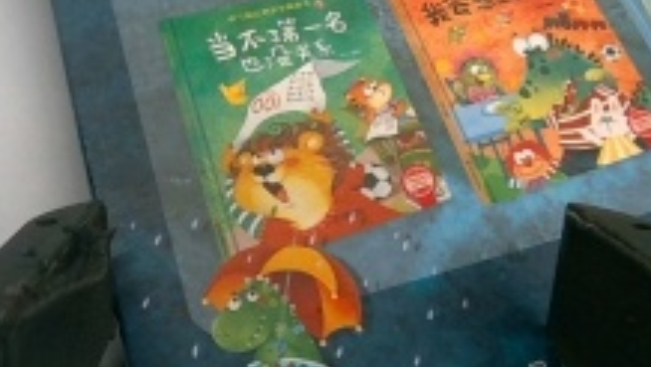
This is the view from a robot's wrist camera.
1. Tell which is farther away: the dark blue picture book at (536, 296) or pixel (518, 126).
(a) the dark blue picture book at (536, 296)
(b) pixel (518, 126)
b
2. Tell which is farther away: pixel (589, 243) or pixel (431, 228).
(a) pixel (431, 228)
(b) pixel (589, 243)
a
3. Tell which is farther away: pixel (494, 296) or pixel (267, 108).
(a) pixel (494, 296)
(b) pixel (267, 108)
b
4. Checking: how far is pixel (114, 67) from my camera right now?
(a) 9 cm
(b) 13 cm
b
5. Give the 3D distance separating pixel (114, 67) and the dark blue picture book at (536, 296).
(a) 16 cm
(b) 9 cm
b
